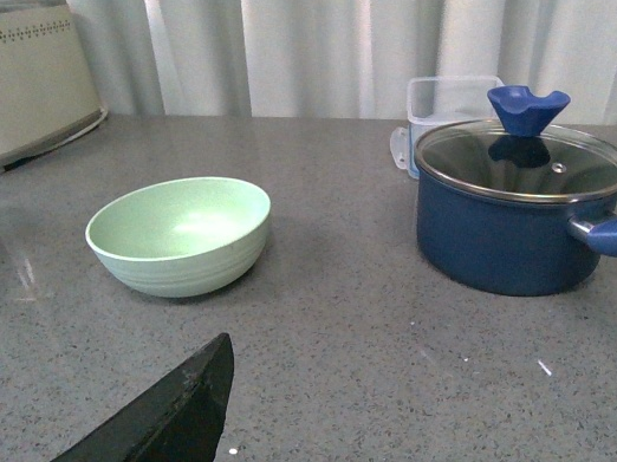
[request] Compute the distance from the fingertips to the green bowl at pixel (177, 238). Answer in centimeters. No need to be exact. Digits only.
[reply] 37
